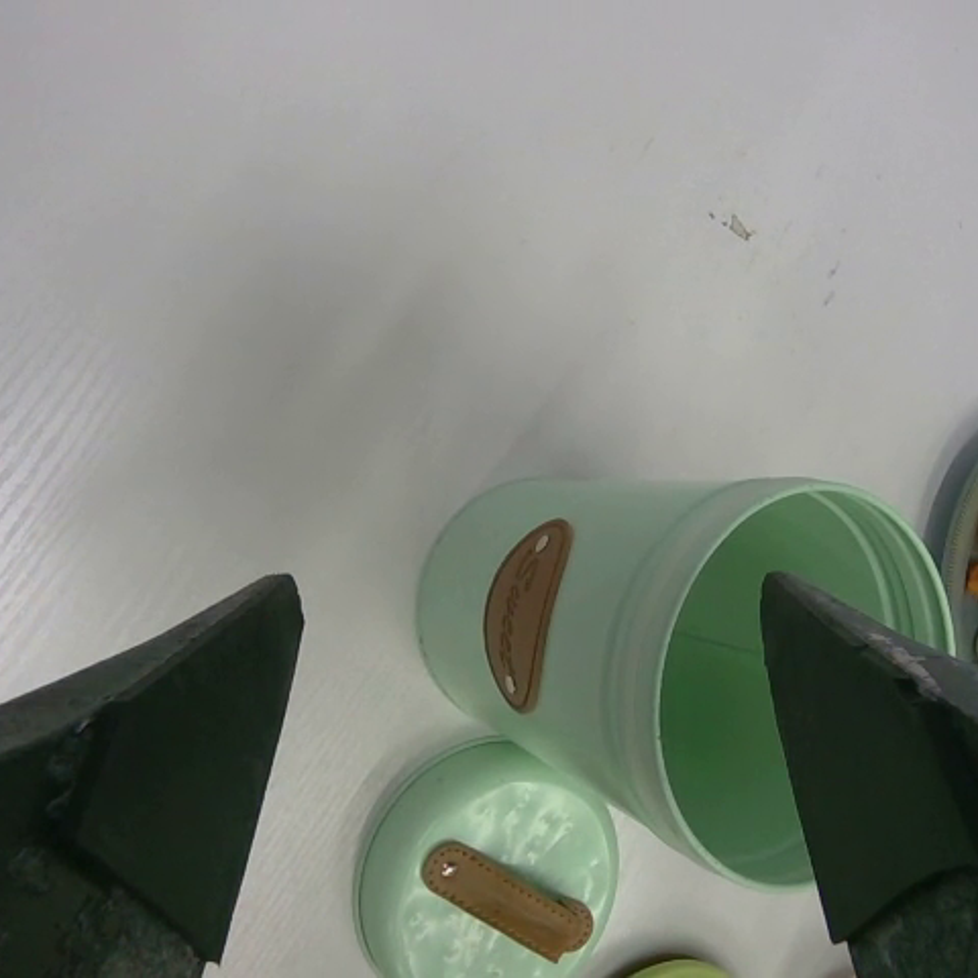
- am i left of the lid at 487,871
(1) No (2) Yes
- 1
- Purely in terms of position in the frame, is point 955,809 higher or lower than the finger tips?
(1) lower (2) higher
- 1
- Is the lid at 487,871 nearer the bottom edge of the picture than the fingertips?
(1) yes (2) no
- 1
